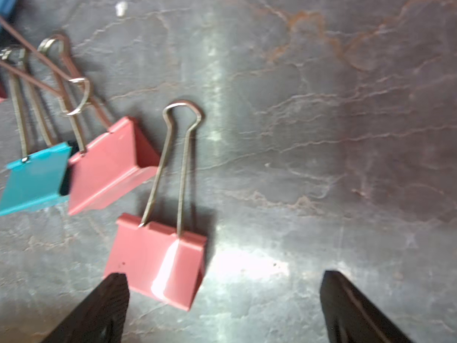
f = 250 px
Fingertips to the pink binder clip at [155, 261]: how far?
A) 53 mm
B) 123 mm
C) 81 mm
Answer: A
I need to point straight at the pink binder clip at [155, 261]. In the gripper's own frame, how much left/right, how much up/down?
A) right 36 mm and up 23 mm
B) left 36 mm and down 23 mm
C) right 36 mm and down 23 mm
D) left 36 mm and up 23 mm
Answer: B
